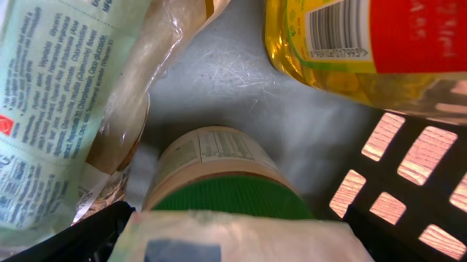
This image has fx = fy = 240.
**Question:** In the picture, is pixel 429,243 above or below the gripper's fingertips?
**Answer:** below

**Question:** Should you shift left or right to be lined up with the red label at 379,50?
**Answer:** right

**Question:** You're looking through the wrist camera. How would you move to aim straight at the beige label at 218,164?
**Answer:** left: 5 mm; up: 23 mm

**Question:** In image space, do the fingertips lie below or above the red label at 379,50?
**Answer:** below

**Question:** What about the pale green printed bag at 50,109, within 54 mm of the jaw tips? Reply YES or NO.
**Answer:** NO

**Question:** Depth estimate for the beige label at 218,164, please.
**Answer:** about 86 mm

